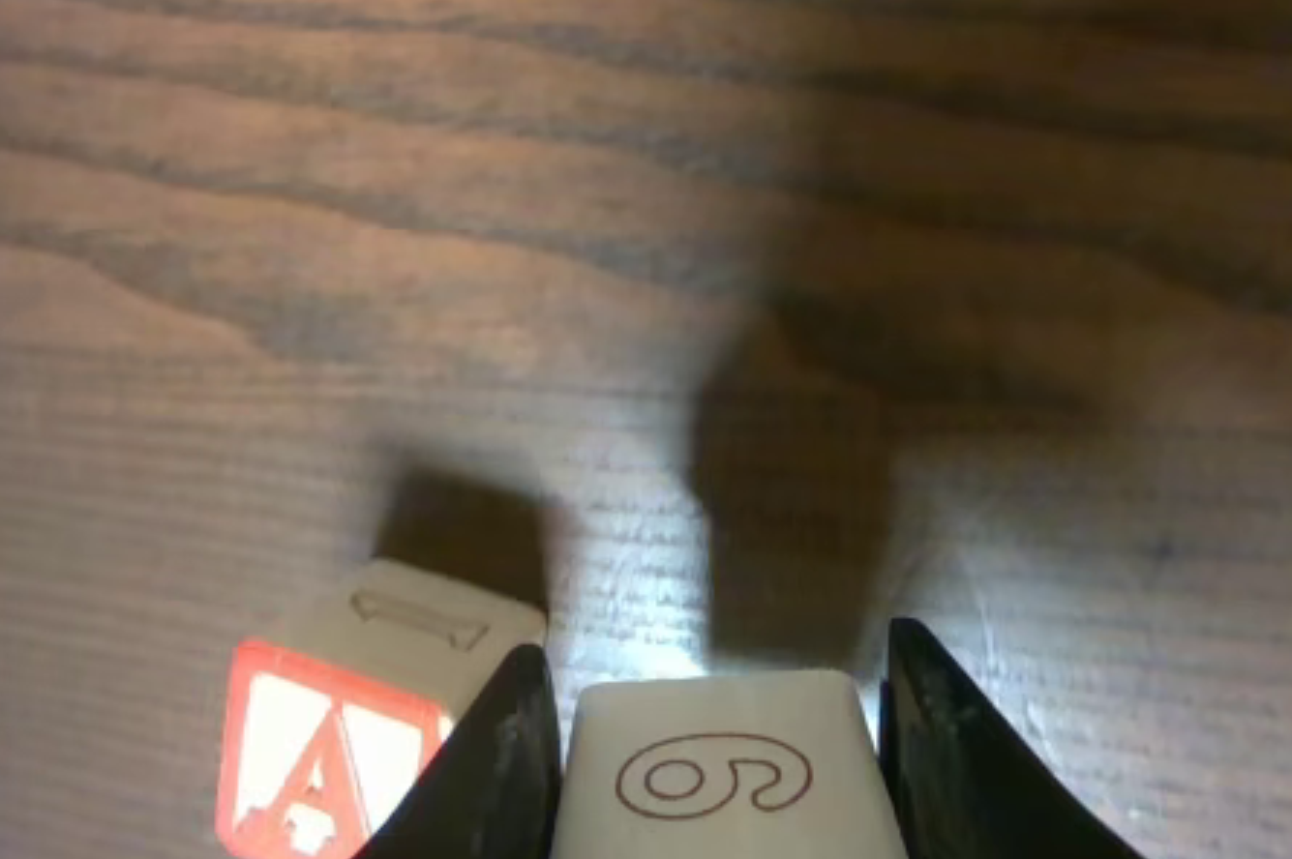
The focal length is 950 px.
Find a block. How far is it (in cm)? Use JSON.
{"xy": [724, 802], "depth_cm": 7.9}
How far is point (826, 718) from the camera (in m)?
0.09
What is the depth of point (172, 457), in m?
0.15
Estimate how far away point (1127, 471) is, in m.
0.12
